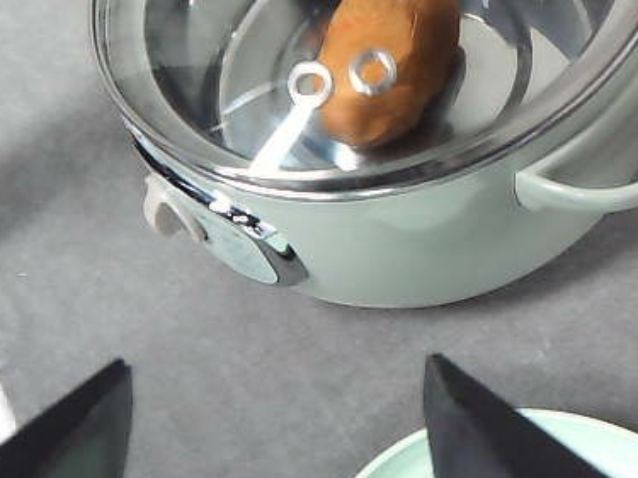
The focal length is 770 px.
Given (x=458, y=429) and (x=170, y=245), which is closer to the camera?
(x=458, y=429)

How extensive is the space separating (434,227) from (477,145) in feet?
0.127

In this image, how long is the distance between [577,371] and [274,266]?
146 mm

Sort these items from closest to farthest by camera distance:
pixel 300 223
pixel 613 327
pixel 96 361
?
pixel 300 223 → pixel 613 327 → pixel 96 361

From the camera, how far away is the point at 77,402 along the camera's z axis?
0.351ft

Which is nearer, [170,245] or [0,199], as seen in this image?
[170,245]

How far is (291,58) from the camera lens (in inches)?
16.81

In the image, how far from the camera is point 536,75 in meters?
0.382

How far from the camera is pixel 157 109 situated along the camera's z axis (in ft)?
1.057

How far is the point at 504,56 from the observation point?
0.395 metres

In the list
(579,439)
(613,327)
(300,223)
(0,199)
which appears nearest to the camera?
(300,223)

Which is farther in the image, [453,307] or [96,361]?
[96,361]

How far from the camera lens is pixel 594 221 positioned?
1.149 ft

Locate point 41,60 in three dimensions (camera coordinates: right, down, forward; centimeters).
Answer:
(-19.7, -12.7, 53.1)

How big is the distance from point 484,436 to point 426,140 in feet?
0.947

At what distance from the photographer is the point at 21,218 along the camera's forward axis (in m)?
0.478

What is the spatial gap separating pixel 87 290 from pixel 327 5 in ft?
0.702

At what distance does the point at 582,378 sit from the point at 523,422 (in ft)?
0.888

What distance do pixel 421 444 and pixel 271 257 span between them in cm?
10.3

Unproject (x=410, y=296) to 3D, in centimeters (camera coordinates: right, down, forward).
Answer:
(4.0, 2.5, 34.4)

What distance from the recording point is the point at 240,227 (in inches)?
12.23

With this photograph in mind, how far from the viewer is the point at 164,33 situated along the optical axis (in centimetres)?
36.2

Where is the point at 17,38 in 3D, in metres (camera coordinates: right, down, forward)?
(-0.220, -0.147, 0.547)
